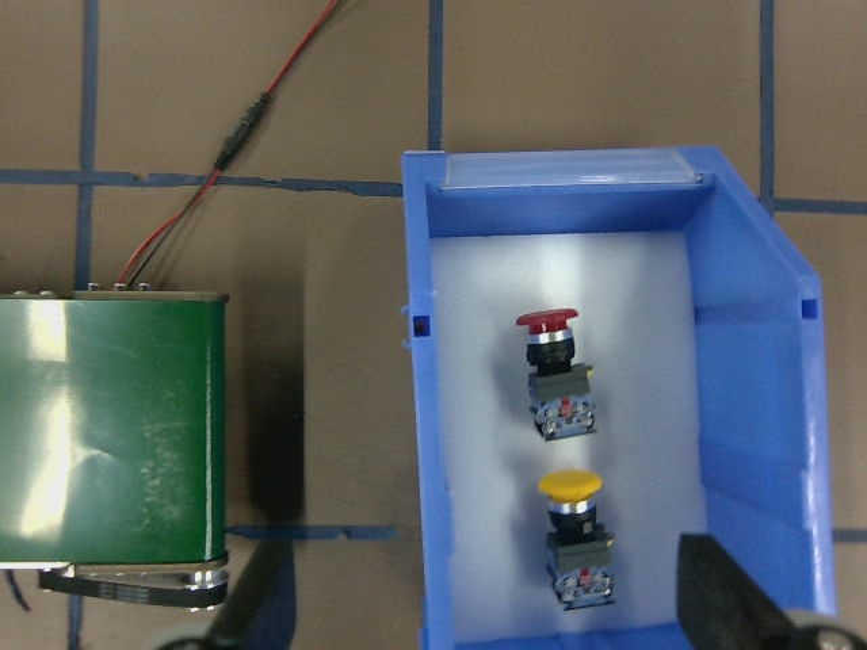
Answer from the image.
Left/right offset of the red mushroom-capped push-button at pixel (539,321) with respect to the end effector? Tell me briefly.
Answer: Should be 0.050 m right.
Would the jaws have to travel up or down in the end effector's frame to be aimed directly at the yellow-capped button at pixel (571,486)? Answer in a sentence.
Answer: You'd move down.
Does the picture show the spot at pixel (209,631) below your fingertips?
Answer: Yes.
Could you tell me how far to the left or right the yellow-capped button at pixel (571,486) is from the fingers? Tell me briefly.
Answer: From here, 0.069 m right.
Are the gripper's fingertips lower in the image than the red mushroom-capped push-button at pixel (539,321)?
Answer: Yes.
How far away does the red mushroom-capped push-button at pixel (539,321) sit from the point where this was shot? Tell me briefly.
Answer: Depth: 0.380 m.
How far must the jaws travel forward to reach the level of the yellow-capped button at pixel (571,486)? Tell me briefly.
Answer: About 0.215 m, forward only.
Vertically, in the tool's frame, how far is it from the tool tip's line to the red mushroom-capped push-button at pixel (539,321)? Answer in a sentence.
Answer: You need 0.035 m up.
